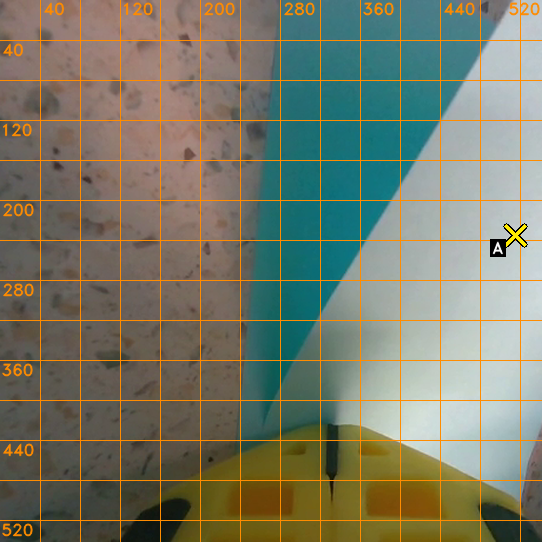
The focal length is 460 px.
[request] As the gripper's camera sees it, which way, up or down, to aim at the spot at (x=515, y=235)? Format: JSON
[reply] {"result": "up"}
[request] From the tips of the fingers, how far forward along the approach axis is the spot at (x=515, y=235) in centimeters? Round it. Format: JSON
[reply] {"result_cm": 4}
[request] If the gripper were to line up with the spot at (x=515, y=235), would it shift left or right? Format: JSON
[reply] {"result": "right"}
